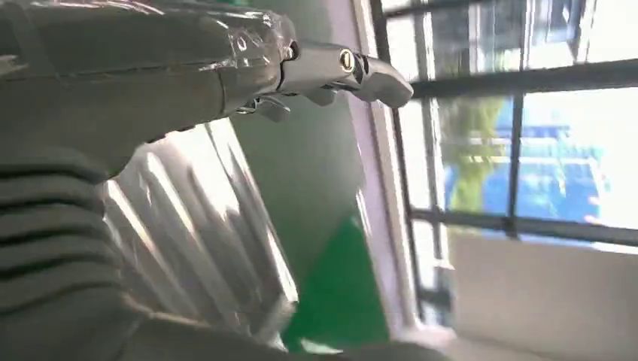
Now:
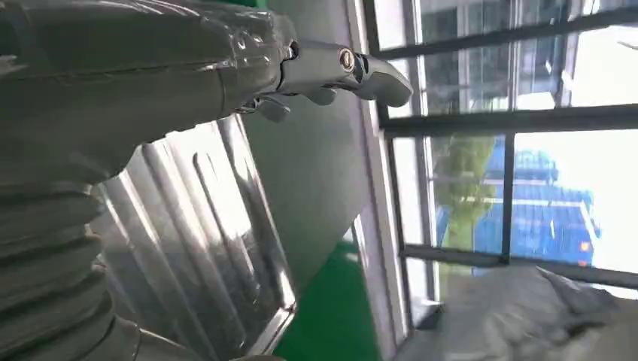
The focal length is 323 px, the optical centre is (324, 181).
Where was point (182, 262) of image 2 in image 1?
[186, 271]
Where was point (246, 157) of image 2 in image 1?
[240, 163]
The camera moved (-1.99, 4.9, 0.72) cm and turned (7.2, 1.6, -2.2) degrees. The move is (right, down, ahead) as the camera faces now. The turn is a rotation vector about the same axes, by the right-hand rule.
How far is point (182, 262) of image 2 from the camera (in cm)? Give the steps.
Same point in image 1: (186, 271)
Lens distortion: small
Without the rotation = (186, 271) rotated by (-7.2, -1.6, 2.2) degrees = (164, 312)
Shift in y = 312 - 262 = 50 px
Pixels from centre = 312 - 181 = 131 px
Depth = (focal length * move down - pixels from centre * move ahead) / shift = (323 * 4.9 - 131 * 0.72) / 50 = (1582.7 - 94.32) / 50 = 1488.38 / 50 = 29.8 cm
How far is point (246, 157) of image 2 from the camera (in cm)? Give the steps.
Same point in image 1: (240, 163)
Lens distortion: small
Without the rotation = (240, 163) rotated by (-7.2, -1.6, 2.2) degrees = (230, 200)
Shift in y = 200 - 157 = 43 px
Pixels from centre = 200 - 181 = 19 px
Depth = (focal length * move down - pixels from centre * move ahead) / shift = (323 * 4.9 - 19 * 0.72) / 43 = (1582.7 - 13.68) / 43 = 1569.02 / 43 = 36.5 cm
